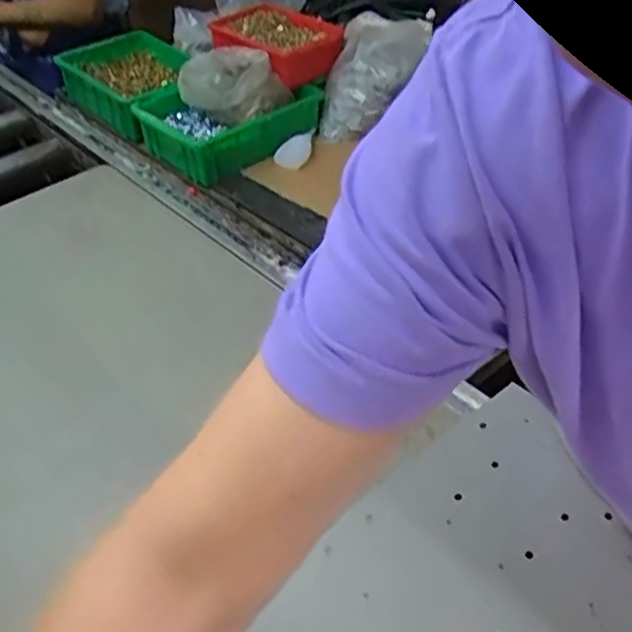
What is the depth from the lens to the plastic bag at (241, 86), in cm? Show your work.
Edges: (178, 92), (291, 92)
Physical size parallel to the image plane ≈ 17.2 cm
Size in pixels = 291 - 178 = 113 px
Focal length ≈ 670 px
Distance from the camera = focal length × physical size / size in pixels = 670 × 17.2 / 113 = 102.0 cm
